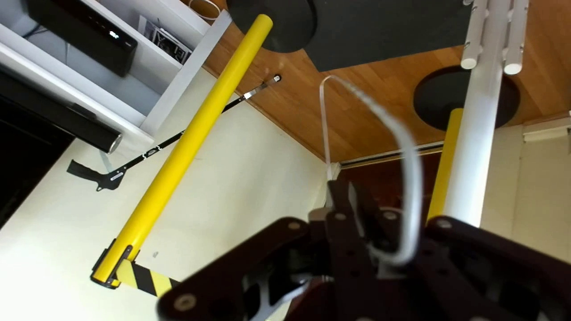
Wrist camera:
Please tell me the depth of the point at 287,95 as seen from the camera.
5.5 ft
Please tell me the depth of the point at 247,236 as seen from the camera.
5.6 ft
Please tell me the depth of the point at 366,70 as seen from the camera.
4.3 ft
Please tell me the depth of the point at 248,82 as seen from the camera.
5.6 ft
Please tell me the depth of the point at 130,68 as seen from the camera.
4.3 ft
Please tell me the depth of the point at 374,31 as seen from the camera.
3.7 ft
